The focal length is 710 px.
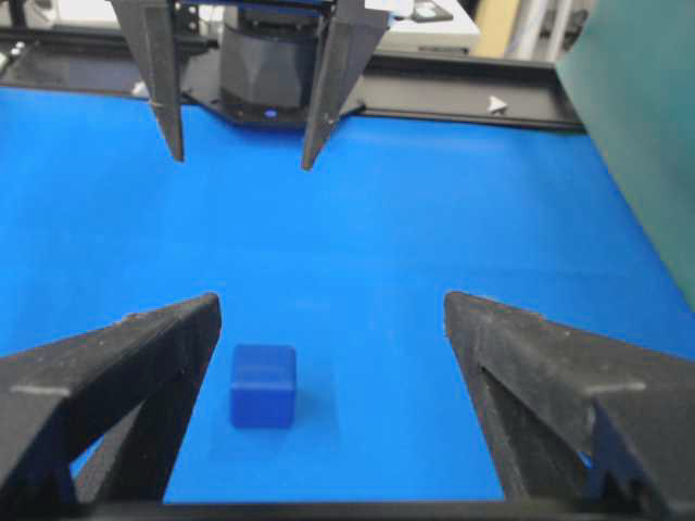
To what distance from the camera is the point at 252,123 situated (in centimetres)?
68.9

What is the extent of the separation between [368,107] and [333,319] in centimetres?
31.2

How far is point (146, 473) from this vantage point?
121 millimetres

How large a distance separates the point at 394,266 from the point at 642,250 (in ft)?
0.766

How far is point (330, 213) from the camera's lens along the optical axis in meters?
0.615

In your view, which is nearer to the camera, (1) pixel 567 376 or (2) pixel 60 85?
(1) pixel 567 376

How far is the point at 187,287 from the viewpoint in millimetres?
526

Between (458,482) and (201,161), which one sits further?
(201,161)

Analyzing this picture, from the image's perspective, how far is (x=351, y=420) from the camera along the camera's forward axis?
0.450 meters

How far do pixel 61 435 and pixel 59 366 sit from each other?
0.014 metres

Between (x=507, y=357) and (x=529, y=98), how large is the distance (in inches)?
29.65

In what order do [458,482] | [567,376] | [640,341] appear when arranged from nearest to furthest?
[567,376] → [458,482] → [640,341]

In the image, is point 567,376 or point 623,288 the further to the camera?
point 623,288

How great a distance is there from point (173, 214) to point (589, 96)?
482mm

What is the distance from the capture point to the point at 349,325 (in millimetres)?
515

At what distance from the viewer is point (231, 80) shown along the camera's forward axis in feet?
2.346

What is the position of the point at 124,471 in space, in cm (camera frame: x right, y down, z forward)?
(-3.7, 3.4, 11.9)

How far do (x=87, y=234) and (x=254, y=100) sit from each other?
23.8 centimetres

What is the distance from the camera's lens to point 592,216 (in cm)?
65.9

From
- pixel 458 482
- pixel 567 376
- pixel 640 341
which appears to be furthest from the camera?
pixel 640 341

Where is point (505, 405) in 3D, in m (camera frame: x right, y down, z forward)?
(0.031, 0.026, 0.134)

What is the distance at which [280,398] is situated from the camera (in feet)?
1.379

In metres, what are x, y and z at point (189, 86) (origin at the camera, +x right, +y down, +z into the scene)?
(-0.157, -0.189, 0.727)
